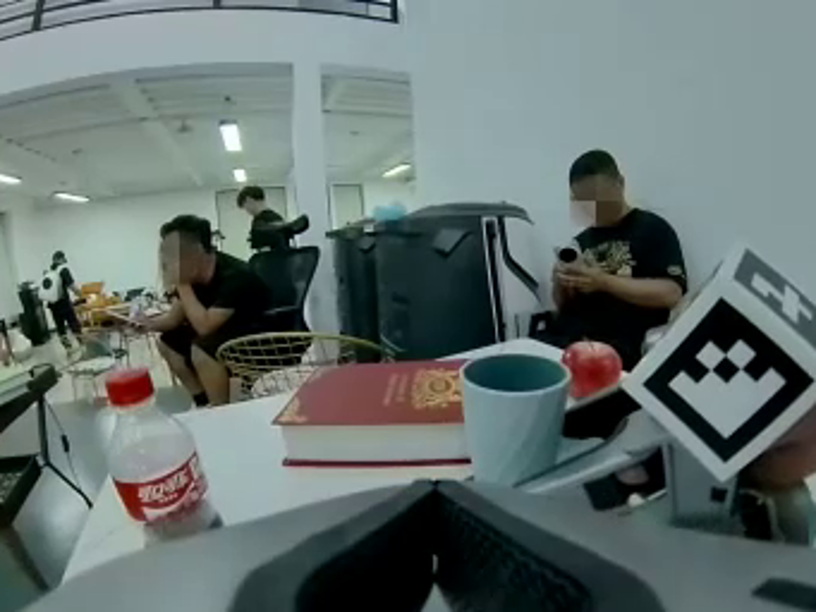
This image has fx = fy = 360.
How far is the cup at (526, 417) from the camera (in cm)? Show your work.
Actual span ≈ 6.7 cm
Edges: (465, 417), (563, 417)
Span in pixels = 563 - 465 = 98 px
Distance = focal length * actual span / span in pixels = 360 * 6.7 / 98 = 24.6 cm
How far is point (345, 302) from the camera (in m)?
2.254
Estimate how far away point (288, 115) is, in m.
3.858
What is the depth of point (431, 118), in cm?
254.2
